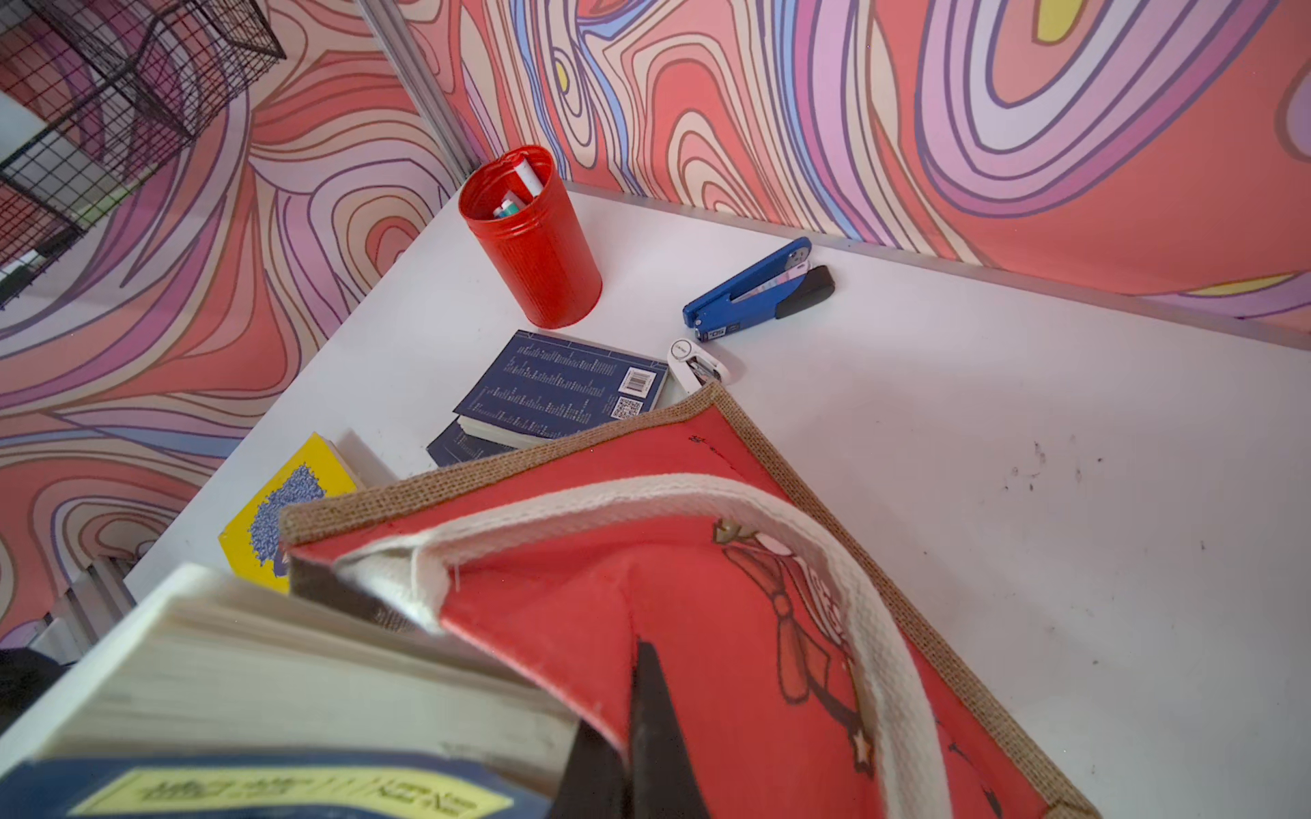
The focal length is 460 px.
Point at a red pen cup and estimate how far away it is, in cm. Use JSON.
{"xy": [534, 243], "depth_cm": 46.7}
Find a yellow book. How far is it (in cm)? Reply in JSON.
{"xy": [311, 476], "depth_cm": 50.1}
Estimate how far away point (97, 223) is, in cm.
49.0
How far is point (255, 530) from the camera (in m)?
0.490
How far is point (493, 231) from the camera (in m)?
0.453
